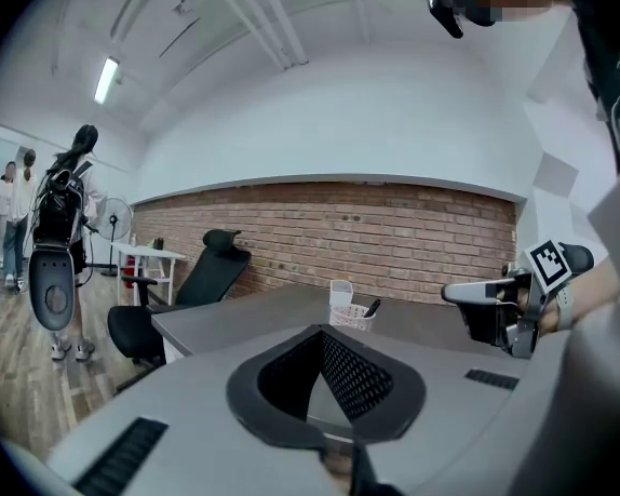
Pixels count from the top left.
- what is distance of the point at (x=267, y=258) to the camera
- 117.1 cm.
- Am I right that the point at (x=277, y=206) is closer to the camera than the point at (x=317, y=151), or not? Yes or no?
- No.
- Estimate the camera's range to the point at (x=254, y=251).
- 121.7 cm.
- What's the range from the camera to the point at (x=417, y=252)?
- 83.4 cm.
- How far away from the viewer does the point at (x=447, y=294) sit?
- 18.8 cm.
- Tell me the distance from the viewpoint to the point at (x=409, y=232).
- 85.6 cm.
